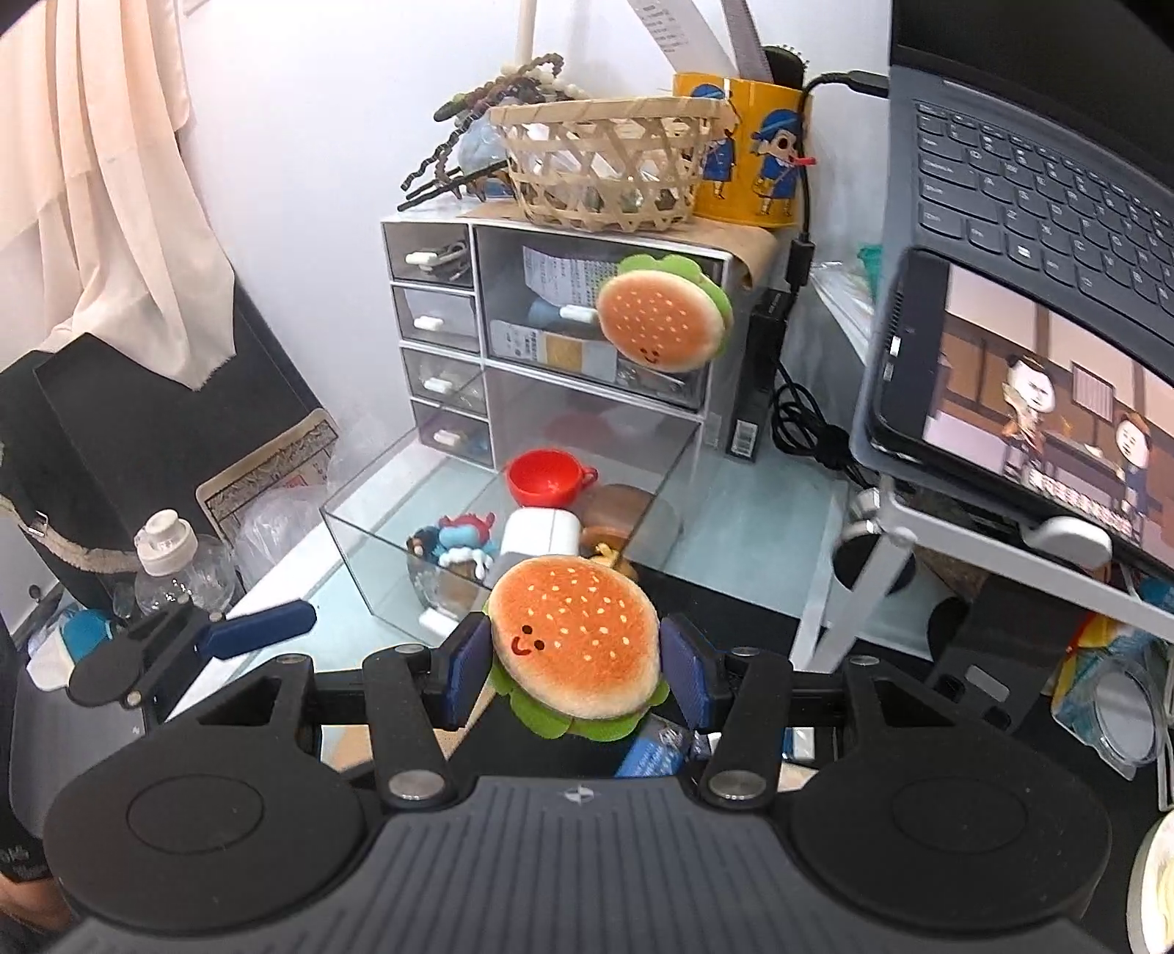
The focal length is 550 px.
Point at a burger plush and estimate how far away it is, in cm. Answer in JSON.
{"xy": [576, 654], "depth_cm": 12.4}
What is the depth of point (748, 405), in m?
0.377
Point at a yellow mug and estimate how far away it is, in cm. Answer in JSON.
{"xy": [756, 147], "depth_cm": 24.6}
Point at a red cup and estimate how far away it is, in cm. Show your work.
Pixel: (547, 478)
Endpoints: (504, 475), (597, 480)
Size in pixels = √((597 − 504)² + (480 − 475)²) = 93 px
True size ≈ 6.1 cm
Depth = focal length × true size / size in pixels = 550 × 6.1 / 93 = 36.1 cm
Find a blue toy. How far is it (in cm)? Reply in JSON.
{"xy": [458, 540], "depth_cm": 29.6}
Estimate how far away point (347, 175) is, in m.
0.477
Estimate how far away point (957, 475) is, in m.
0.137
